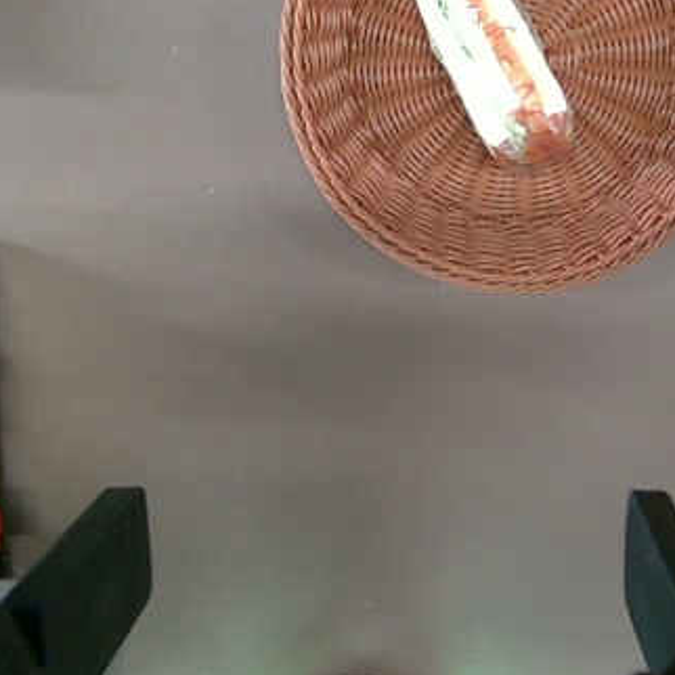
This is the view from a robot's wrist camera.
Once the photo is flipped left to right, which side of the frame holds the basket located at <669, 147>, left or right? left
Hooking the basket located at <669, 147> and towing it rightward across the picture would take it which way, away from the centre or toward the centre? away from the centre
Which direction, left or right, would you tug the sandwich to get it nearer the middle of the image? left
